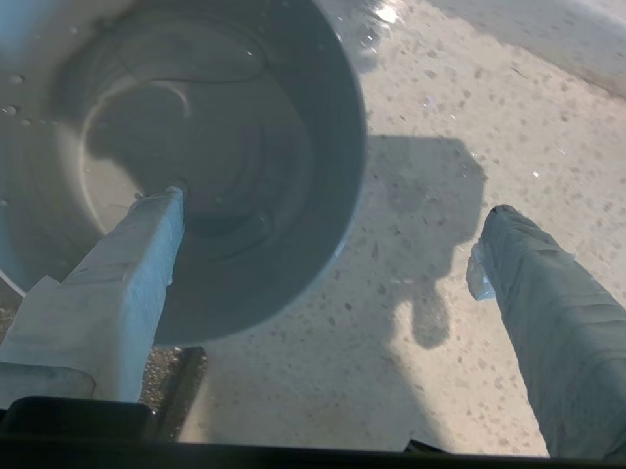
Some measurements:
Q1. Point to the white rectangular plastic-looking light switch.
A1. I can't see the white rectangular plastic-looking light switch here.

